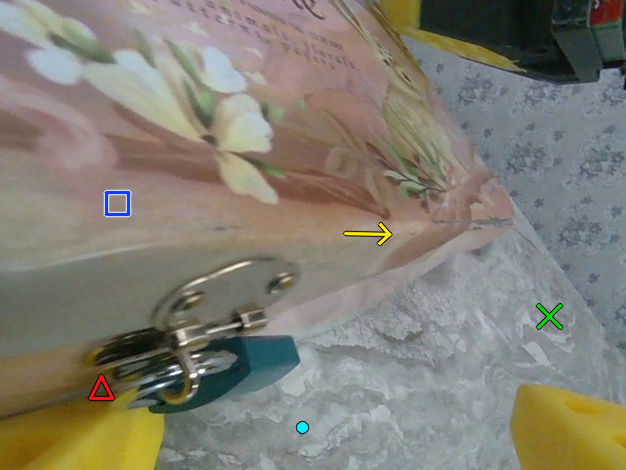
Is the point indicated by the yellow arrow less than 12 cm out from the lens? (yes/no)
yes
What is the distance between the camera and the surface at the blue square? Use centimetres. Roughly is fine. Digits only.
5
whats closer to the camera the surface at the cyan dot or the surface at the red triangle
surface at the red triangle
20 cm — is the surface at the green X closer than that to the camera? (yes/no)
no
